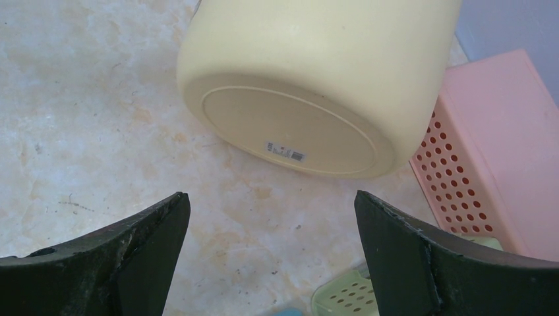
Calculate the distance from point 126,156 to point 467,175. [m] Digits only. 0.385
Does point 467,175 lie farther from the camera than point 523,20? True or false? False
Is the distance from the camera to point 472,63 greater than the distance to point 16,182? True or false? True
